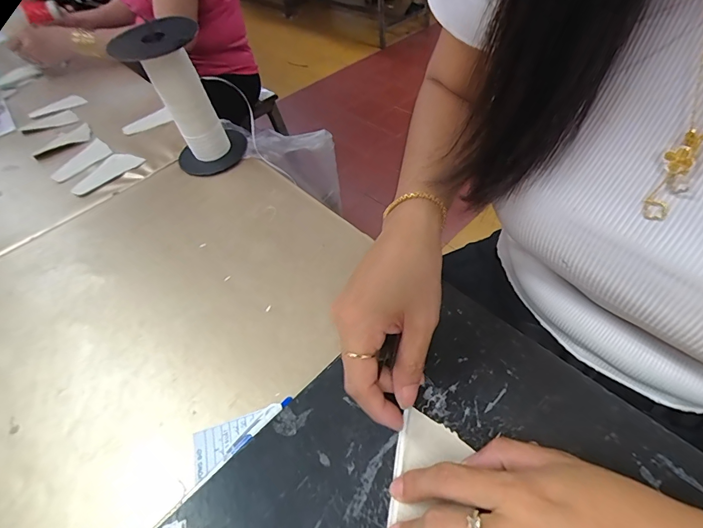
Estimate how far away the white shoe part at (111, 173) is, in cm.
55.3
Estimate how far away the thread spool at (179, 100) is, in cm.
48.9
